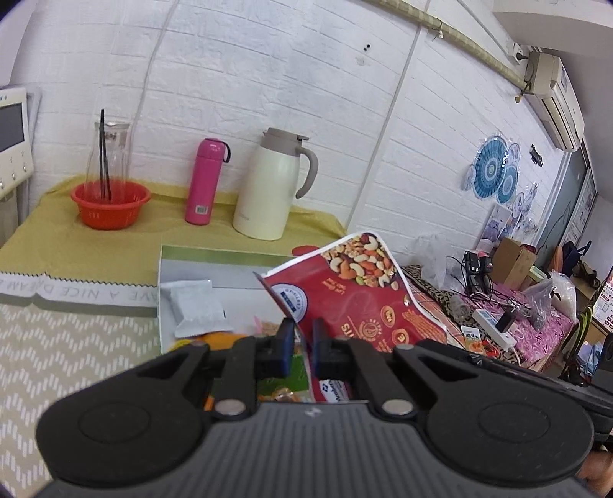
Query: Which word wrongly describes where the red nut pouch is relative to the pink bottle at (211, 151), left or right?
Result: left
Query: Starting at the camera, which would the arm touch after the shorter straight move, the cream thermos jug or the red nut pouch?
Result: the red nut pouch
Query: To keep the pink bottle at (211, 151) from colliding with the red nut pouch, which sideways direction in the image should it not be moved, right or left?
Result: right
Query: If the two objects were slid sideways until they lined up along the camera's line of sight, which would be blocked from view, the pink bottle at (211, 151) or the red nut pouch?
Result: the pink bottle
Query: In top-left-origin pixel coordinates, would checking whether the y of the cream thermos jug is below the y of the red nut pouch numerically return true?
Result: yes
